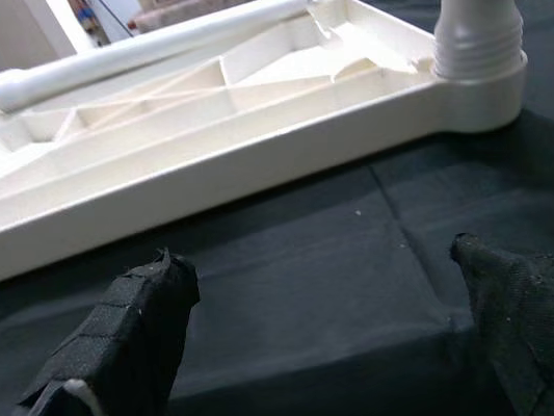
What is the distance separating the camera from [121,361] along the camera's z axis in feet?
0.23

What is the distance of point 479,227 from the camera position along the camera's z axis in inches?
6.55

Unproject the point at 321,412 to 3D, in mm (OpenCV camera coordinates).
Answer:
(16, 74, 150)

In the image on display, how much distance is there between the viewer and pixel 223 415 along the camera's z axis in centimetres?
15.4

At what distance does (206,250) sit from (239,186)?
4.2 cm

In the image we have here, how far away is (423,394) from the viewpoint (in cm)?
14.3

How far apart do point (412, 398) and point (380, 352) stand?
0.069 ft

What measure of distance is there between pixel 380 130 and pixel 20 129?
38.6 cm

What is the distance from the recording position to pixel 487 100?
0.22 metres

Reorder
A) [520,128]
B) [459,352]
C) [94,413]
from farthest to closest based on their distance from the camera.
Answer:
[520,128] → [459,352] → [94,413]

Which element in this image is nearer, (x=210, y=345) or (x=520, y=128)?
(x=210, y=345)

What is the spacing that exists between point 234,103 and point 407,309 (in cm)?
20.6

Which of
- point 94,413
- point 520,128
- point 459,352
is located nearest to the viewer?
point 94,413

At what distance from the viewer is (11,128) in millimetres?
446

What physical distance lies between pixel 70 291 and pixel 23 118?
305 millimetres

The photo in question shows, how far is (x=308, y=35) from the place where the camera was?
429mm

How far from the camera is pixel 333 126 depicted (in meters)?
0.23

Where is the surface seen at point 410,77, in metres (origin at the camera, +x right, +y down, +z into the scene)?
(0.078, -0.076, 0.244)

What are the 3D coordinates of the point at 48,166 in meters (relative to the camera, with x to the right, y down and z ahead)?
(-0.157, -0.028, 0.300)

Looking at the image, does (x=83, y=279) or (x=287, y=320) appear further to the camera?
(x=83, y=279)

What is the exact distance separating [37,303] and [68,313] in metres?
0.03

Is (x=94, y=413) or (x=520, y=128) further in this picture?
(x=520, y=128)

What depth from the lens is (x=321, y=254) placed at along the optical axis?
0.18m
